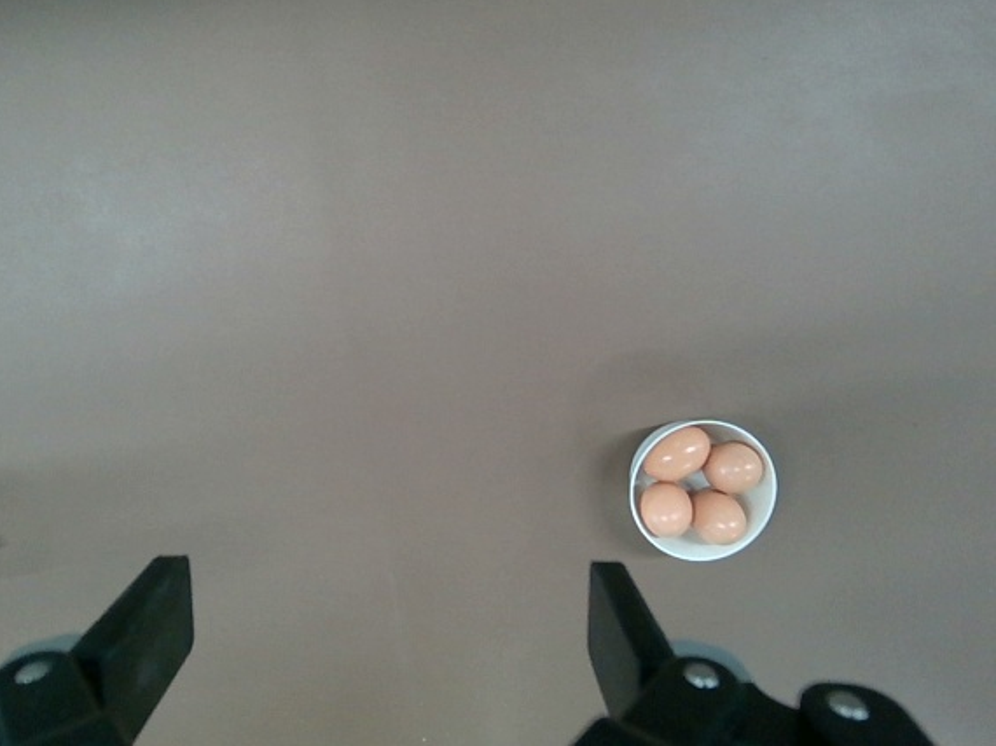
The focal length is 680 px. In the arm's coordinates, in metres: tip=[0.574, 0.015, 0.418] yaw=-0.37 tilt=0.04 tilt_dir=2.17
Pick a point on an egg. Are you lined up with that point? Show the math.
Egg: pixel (678, 453)
Spot straight below the gripper: (440, 353)
Offset right in the picture ≈ 0.193 m
Offset up in the picture ≈ -0.078 m
Picture right, in the arm's axes = (cos(yaw), sin(yaw)) = (cos(-0.37), sin(-0.37)) = (0.932, -0.362)
Picture up, in the arm's axes = (-sin(yaw), cos(yaw)) = (0.362, 0.932)
Move = offset right · picture right + offset up · picture up = 0.193 · (0.932, -0.362) + (-0.078) · (0.362, 0.932) = (0.152, -0.143) m
Goal = tip + move = (0.574, 0.015) + (0.152, -0.143) = (0.726, -0.128) m
Length of the move = √(0.152² + (-0.143)²) = 0.209 m
Lined up (within 0.02 m)? 0.209 ≥ 0.02, so no
